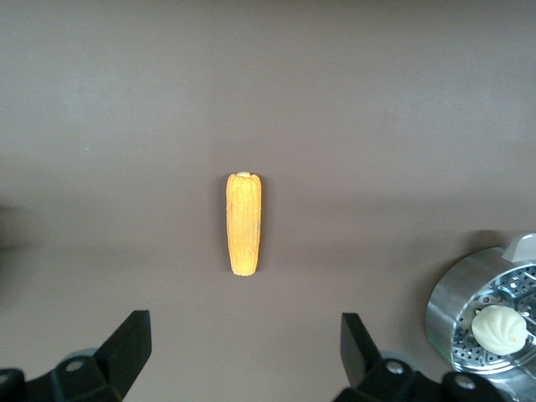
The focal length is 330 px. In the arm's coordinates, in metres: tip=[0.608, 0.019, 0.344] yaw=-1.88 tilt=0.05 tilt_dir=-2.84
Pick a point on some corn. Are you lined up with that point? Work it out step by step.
Corn: pixel (243, 184)
Going straight down, the gripper lands at: (254, 211)
Gap right in the picture: about -0.016 m
Gap up in the picture: about 0.039 m
Picture right, in the arm's axes = (cos(yaw), sin(yaw)) = (cos(-1.88), sin(-1.88)) = (-0.304, -0.953)
Picture up, in the arm's axes = (-sin(yaw), cos(yaw)) = (0.953, -0.304)
Move = gap right * picture right + gap up * picture up = -0.016 * (-0.304, -0.953) + 0.039 * (0.953, -0.304) = (0.042, 0.003) m
Target = tip + move = (0.608, 0.019) + (0.042, 0.003) = (0.650, 0.022) m
Length of the move = sqrt(0.042^2 + 0.003^2) = 0.042 m
Lined up (within 0.02 m)? 0.042 >= 0.02, so no
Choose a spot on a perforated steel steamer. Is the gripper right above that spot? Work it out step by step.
Perforated steel steamer: pixel (497, 275)
Going straight down, the gripper lands at: (254, 211)
Gap right in the picture: about 0.343 m
Gap up in the picture: about -0.093 m
Picture right, in the arm's axes = (cos(yaw), sin(yaw)) = (cos(-1.88), sin(-1.88)) = (-0.304, -0.953)
Picture up, in the arm's axes = (-sin(yaw), cos(yaw)) = (0.953, -0.304)
Move = gap right * picture right + gap up * picture up = 0.343 * (-0.304, -0.953) + (-0.093) * (0.953, -0.304) = (-0.193, -0.299) m
Target = tip + move = (0.608, 0.019) + (-0.193, -0.299) = (0.415, -0.280) m
Length of the move = sqrt((-0.193)^2 + (-0.299)^2) = 0.356 m
Lined up (within 0.02 m)? 0.356 >= 0.02, so no
